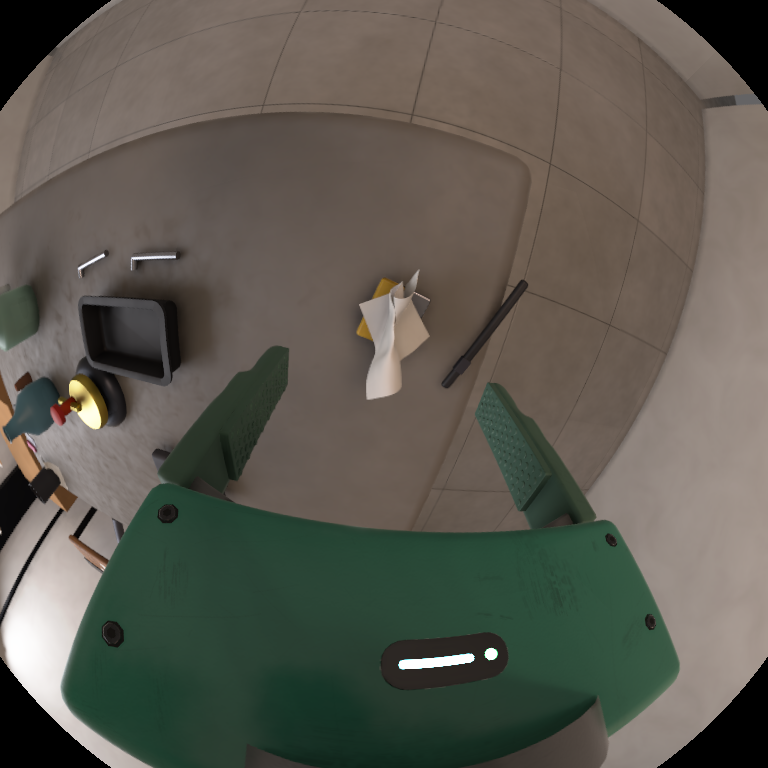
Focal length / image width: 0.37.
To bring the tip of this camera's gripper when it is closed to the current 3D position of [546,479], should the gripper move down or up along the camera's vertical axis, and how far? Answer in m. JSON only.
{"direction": "down", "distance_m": 0.035}

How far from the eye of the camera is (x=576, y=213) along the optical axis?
81.2 centimetres

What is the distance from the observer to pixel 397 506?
16.68 inches

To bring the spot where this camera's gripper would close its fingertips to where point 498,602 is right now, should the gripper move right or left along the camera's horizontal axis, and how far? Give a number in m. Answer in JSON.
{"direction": "right", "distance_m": 0.016}

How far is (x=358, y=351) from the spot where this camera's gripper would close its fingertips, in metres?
0.160

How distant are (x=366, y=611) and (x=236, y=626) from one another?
0.019 m

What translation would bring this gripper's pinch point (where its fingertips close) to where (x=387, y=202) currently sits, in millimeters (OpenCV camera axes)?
(1, -170, 82)

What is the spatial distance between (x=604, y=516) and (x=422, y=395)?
2.012 meters

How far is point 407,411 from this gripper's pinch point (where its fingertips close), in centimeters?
19.5

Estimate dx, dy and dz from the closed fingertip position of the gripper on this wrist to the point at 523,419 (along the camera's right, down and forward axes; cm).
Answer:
(6.0, 1.6, -3.1)

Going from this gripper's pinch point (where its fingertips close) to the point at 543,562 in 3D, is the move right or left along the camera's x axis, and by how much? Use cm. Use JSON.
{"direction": "right", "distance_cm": 2.9}

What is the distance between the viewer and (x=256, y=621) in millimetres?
26

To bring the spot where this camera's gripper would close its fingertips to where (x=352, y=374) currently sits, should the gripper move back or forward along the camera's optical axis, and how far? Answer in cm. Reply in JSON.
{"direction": "forward", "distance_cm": 16.7}

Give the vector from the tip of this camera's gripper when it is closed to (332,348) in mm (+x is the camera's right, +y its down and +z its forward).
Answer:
(-57, -38, 152)

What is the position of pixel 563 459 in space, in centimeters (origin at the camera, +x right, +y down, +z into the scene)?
(107.6, 45.2, 142.6)

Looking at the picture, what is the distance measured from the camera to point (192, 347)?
291mm

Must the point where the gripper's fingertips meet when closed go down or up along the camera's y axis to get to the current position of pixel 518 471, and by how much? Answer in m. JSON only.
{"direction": "down", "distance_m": 0.036}

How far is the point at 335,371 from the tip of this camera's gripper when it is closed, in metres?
0.174

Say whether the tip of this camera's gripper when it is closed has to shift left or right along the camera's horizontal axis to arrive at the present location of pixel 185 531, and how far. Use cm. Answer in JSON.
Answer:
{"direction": "left", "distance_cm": 3.5}

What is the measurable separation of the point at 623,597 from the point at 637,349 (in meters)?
1.705
